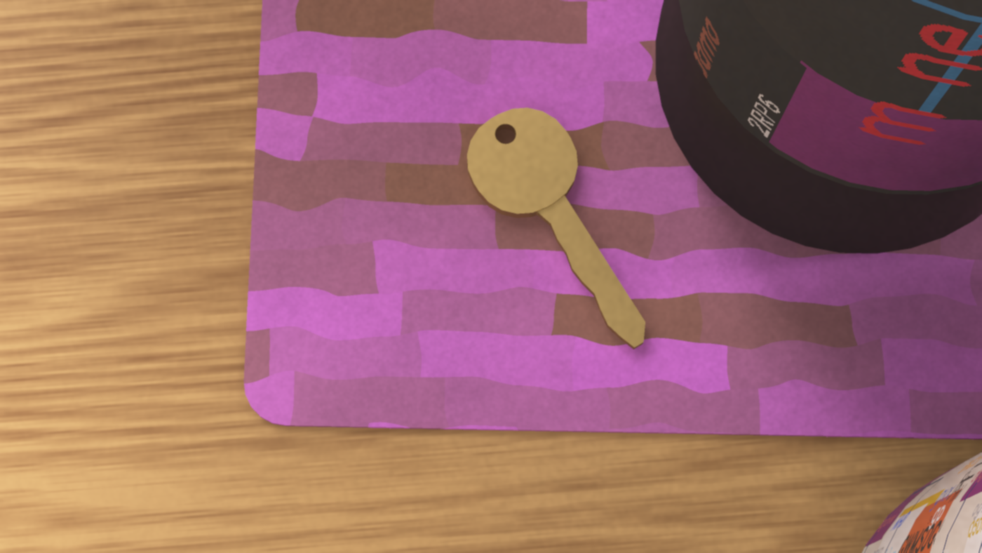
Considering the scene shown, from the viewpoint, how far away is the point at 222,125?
1.176 ft

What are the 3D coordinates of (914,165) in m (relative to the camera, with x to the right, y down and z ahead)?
(0.067, -0.018, 0.298)

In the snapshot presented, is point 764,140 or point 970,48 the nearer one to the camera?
point 970,48

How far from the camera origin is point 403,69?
0.360 m

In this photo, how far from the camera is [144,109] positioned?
0.359 m

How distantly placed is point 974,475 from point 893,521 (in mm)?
50

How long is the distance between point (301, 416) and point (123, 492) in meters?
0.035

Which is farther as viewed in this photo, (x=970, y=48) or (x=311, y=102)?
(x=311, y=102)

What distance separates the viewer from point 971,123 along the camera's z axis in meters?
0.277

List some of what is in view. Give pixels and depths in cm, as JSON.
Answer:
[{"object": "key", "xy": [542, 191], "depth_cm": 35.2}]

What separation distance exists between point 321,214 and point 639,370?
66 millimetres

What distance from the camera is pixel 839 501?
343 millimetres

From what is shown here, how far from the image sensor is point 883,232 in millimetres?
338

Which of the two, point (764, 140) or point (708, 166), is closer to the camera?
point (764, 140)

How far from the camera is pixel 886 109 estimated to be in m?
0.277

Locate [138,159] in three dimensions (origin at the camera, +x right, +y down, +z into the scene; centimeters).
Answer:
(-6.7, -2.2, 35.7)

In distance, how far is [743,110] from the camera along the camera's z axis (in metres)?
0.311

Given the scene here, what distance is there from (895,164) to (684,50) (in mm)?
46
